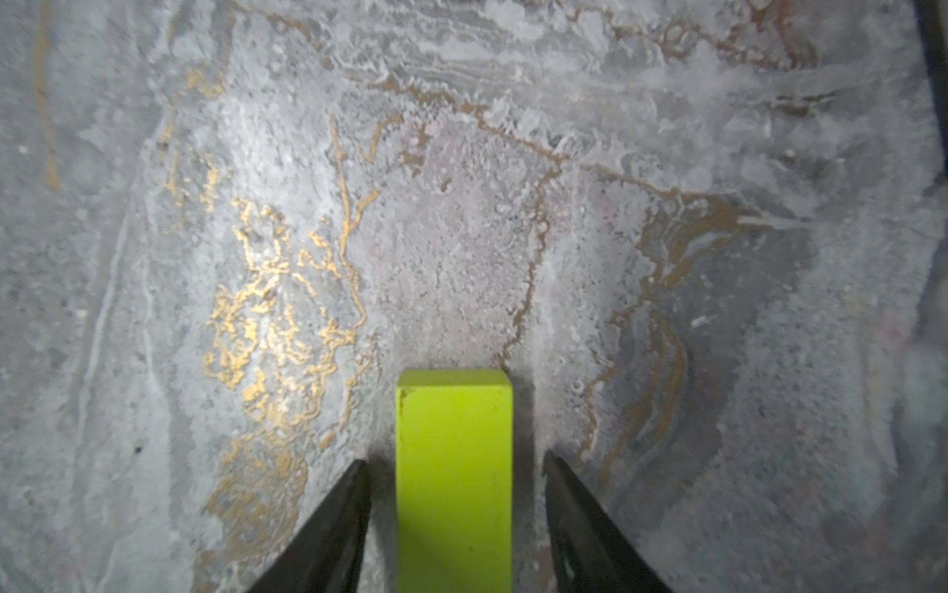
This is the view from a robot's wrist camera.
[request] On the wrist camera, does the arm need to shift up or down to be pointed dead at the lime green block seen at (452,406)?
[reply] up
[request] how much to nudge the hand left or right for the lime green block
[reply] left by 0.2 centimeters
